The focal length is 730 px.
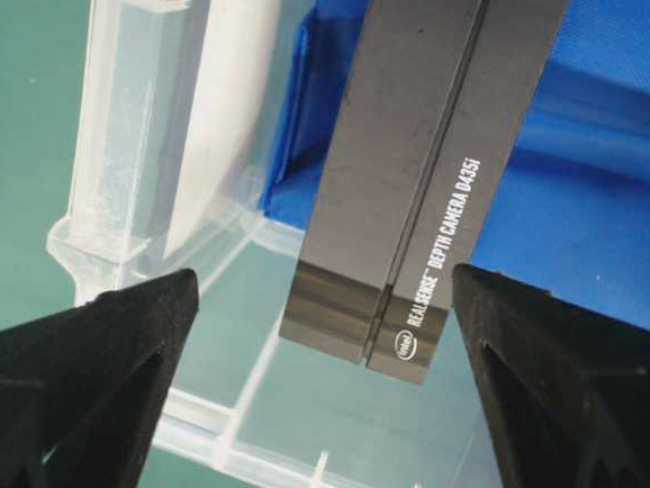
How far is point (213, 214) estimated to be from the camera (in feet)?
0.883

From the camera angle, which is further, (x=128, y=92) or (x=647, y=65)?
(x=647, y=65)

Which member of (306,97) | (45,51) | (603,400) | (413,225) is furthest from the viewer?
(45,51)

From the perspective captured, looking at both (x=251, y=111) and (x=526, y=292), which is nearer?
(x=526, y=292)

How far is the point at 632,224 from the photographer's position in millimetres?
293

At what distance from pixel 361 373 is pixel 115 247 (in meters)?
0.126

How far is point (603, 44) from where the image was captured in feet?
0.891

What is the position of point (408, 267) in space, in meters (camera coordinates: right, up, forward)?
(0.027, -0.007, 0.235)

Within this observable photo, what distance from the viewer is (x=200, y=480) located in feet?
1.468

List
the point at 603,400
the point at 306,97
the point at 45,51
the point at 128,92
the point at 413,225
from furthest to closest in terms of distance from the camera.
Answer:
the point at 45,51, the point at 306,97, the point at 413,225, the point at 128,92, the point at 603,400

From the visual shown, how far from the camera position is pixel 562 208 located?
296mm

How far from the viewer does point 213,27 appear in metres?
0.203

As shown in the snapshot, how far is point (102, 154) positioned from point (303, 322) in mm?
93

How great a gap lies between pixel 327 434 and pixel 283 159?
0.120 meters

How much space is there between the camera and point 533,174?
29.5 centimetres

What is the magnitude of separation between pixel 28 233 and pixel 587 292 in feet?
0.991

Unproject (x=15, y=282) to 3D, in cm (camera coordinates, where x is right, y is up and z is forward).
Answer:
(-18.2, -2.3, 42.8)

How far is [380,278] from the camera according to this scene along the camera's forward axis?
9.41 inches

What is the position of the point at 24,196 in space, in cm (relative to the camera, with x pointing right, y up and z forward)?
(-16.9, 2.7, 41.0)

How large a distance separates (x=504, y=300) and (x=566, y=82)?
0.179 m

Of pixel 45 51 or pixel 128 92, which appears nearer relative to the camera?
pixel 128 92

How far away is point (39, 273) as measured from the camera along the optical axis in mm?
423

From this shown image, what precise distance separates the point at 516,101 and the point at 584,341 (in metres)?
0.123
